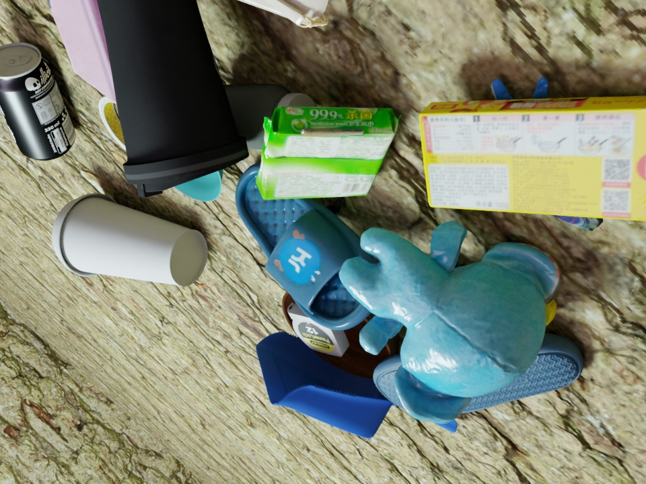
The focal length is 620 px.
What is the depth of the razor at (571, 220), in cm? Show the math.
Edges: (429, 181), (602, 221)
Physical size parallel to the image plane ≈ 13.3 cm
Apparent size = √((602 - 429)² + (221 - 181)²) = 178 px
Distance = focal length · physical size / apparent size = 620 · 13.3 / 178 = 46.3 cm
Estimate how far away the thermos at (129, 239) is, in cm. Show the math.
Edges: (52, 232), (208, 248)
Physical size parallel to the image plane ≈ 23.3 cm
Apparent size = √((208 - 52)² + (248 - 232)²) = 157 px
Distance = focal length · physical size / apparent size = 620 · 23.3 / 157 = 92.0 cm
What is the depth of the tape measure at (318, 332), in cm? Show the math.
Edges: (286, 311), (348, 346)
Physical size parallel to the image plane ≈ 7.9 cm
Apparent size = √((348 - 286)² + (346 - 311)²) = 71 px
Distance = focal length · physical size / apparent size = 620 · 7.9 / 71 = 69.0 cm
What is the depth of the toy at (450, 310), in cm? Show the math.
Edges: (339, 278), (560, 278)
Physical size parallel to the image plane ≈ 19.5 cm
Apparent size = 560 - 339 = 221 px
Distance = focal length · physical size / apparent size = 620 · 19.5 / 221 = 54.7 cm
